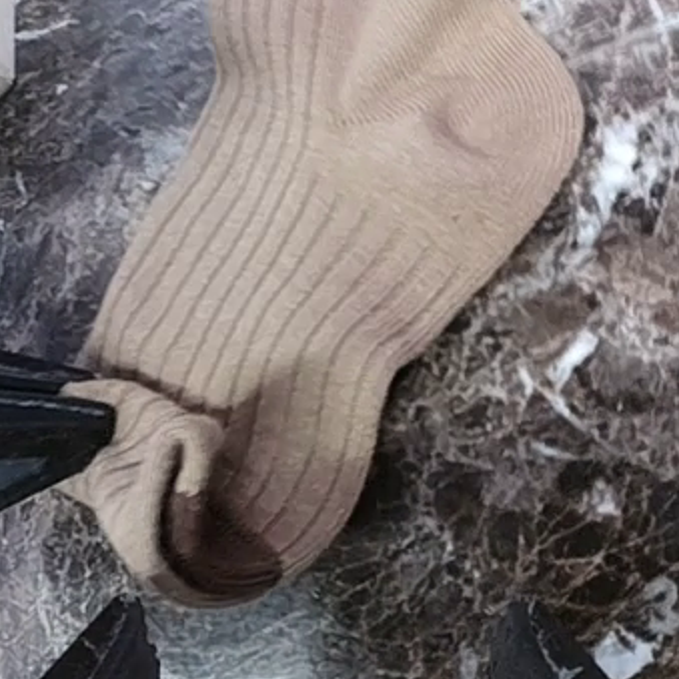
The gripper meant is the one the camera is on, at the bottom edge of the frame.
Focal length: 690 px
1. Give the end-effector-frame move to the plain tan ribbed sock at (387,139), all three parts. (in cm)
You'd move 1.1 centimetres right, 5.9 centimetres up and 7.1 centimetres forward.
